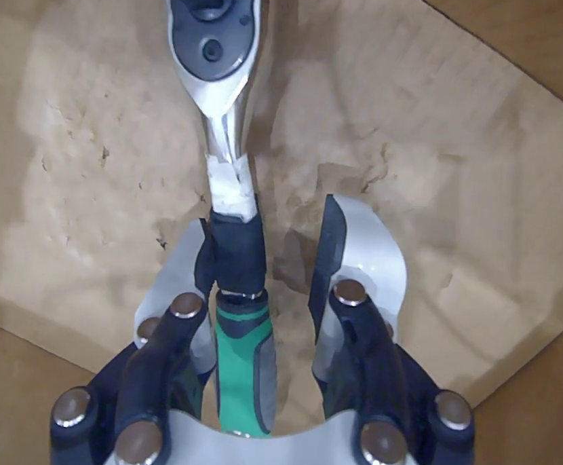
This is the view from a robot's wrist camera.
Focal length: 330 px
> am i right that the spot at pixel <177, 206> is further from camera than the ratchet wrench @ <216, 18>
yes
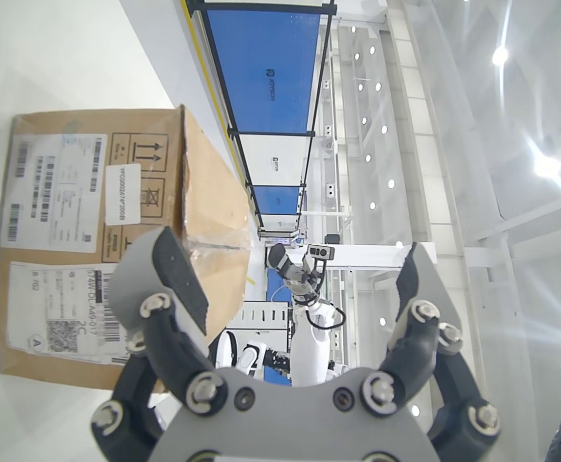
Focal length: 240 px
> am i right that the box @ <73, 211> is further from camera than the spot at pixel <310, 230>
no
